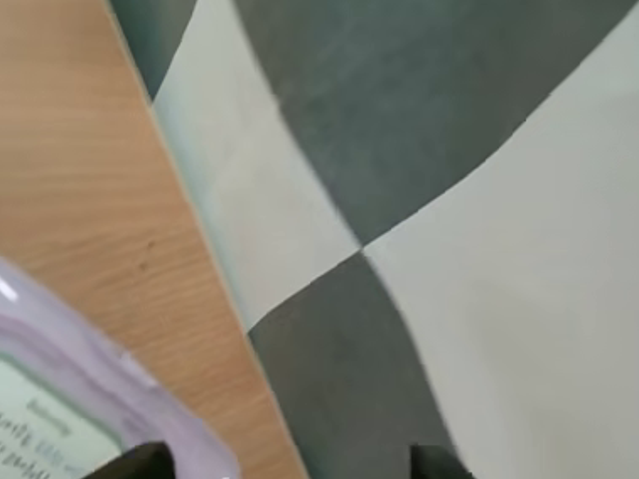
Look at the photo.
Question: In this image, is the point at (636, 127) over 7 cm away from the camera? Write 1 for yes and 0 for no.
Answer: 1

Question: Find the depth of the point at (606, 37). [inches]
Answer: 7.2

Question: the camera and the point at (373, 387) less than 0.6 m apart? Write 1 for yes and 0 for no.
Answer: 1

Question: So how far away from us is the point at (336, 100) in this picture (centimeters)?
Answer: 27.6

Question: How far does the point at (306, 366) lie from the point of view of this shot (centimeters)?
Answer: 30.8

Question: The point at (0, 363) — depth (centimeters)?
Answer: 18.6

